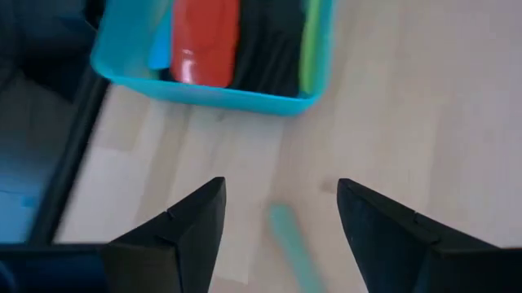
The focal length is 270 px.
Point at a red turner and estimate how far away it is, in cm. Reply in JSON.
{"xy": [204, 37], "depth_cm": 23.8}
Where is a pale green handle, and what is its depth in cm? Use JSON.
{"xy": [290, 236], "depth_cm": 23.9}
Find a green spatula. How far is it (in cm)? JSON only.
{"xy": [308, 41], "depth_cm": 21.9}
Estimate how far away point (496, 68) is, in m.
0.257
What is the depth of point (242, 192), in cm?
24.9
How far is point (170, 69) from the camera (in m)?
0.252
